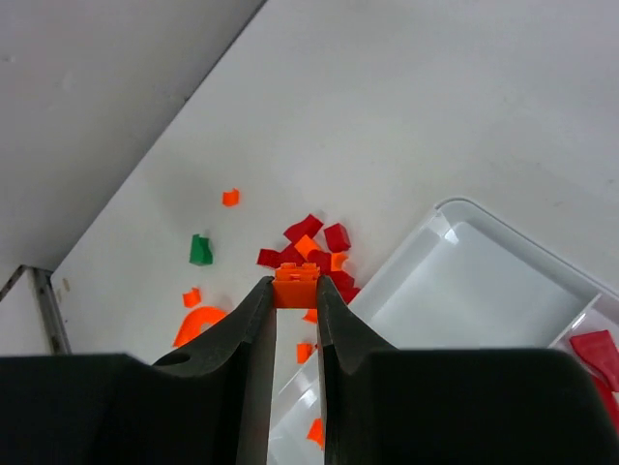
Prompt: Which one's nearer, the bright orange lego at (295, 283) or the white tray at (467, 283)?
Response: bright orange lego

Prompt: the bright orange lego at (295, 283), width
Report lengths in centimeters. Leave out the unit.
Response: 1.5

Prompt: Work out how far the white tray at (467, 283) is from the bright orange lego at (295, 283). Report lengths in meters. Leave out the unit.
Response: 0.184

